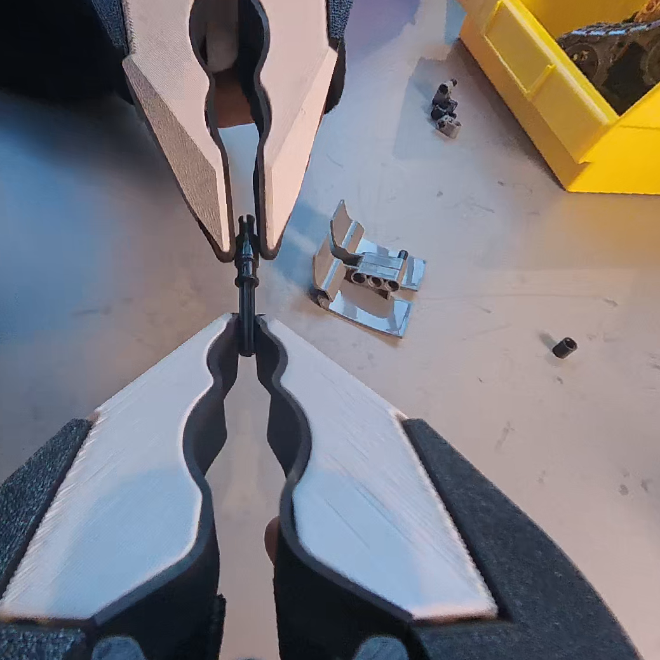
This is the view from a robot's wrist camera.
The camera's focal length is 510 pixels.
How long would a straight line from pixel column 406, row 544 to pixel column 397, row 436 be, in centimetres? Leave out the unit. 2.3
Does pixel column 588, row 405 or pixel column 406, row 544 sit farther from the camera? pixel column 588, row 405
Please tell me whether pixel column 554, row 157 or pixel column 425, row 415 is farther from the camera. pixel column 554, row 157
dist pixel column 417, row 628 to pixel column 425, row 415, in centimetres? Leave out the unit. 16.6
